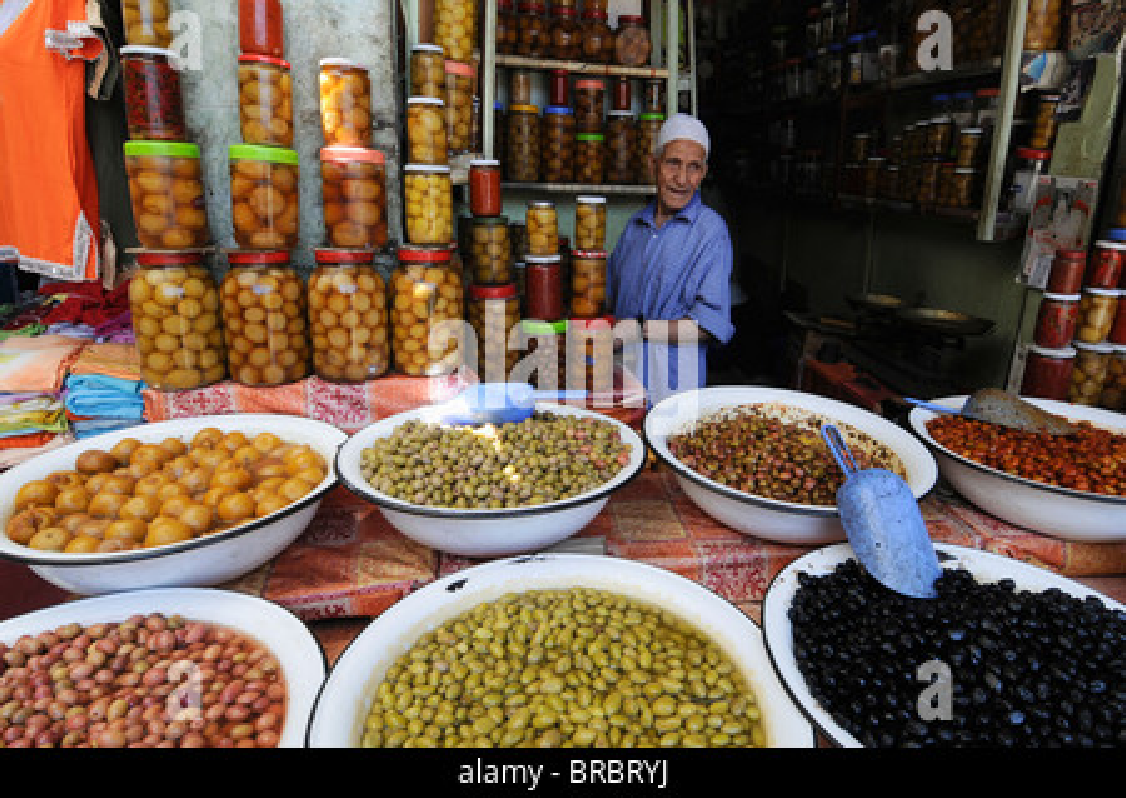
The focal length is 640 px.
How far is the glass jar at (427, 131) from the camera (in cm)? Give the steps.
Endpoints: (426, 97), (427, 165)
Physical span ≈ 18.7 cm
Apparent span = √((427 − 426)² + (165 − 97)²) = 68 px
Distance = focal length × physical span / apparent span = 640 × 18.7 / 68 = 176.0 cm
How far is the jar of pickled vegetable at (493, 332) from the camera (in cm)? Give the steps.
Endpoints: (493, 285), (493, 381)
Physical span ≈ 29.9 cm
Apparent span = 381 − 285 = 96 px
Distance = focal length × physical span / apparent span = 640 × 29.9 / 96 = 199.3 cm
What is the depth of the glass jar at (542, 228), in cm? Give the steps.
Endpoints: (542, 200), (542, 256)
Physical span ≈ 17.4 cm
Apparent span = 256 − 200 = 56 px
Distance = focal length × physical span / apparent span = 640 × 17.4 / 56 = 198.9 cm
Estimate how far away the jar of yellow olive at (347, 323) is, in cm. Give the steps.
Endpoints: (342, 248), (351, 383)
Physical span ≈ 36.2 cm
Apparent span = √((351 − 342)² + (383 − 248)²) = 135 px
Distance = focal length × physical span / apparent span = 640 × 36.2 / 135 = 171.6 cm
